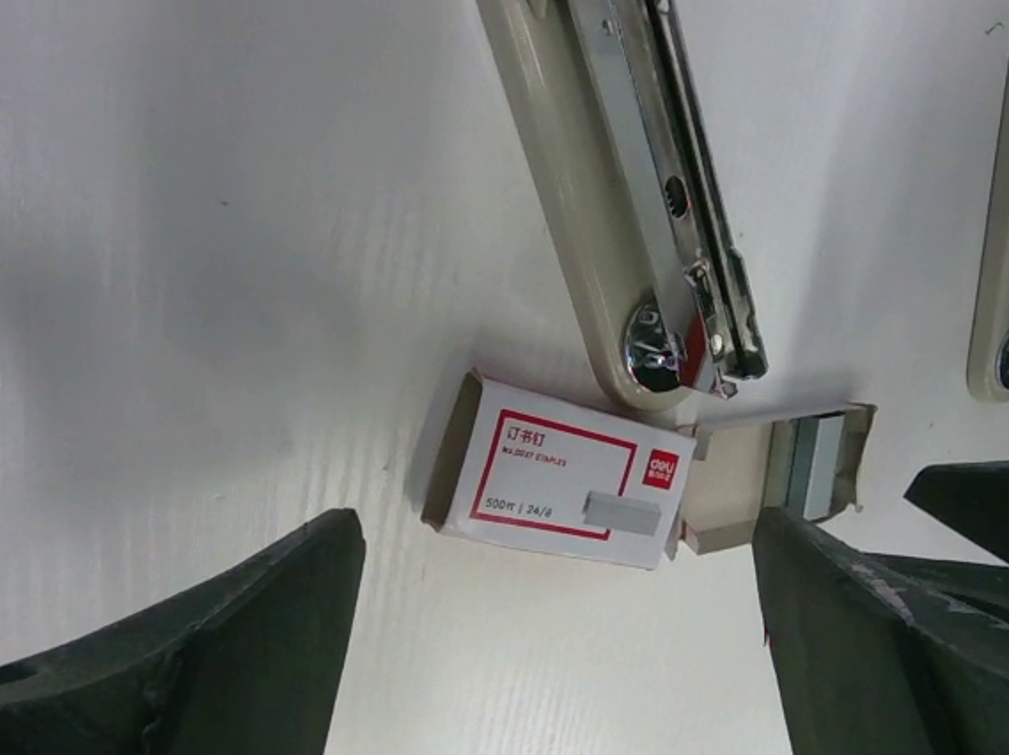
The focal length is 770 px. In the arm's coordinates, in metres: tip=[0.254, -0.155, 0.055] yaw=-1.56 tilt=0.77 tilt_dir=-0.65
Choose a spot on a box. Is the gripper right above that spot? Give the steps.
Box: at (557, 479)
Spot straight below the gripper: (481, 469)
Error right in the image ≈ 0.020 m
Error up in the image ≈ -0.006 m
Image right, in the arm's axes = (cos(yaw), sin(yaw)) = (cos(-1.56), sin(-1.56)) = (0.011, -1.000)
Image up, in the arm's axes = (-sin(yaw), cos(yaw)) = (1.000, 0.011)
Move = error right × image right + error up × image up = 0.020 × (0.011, -1.000) + (-0.006) × (1.000, 0.011) = (-0.006, -0.020) m
Target = tip + move = (0.254, -0.155) + (-0.006, -0.020) = (0.248, -0.175) m
Distance to move = √((-0.006)² + (-0.020)²) = 0.021 m
Lined up (within 0.02 m)? 0.021 ≥ 0.02, so no
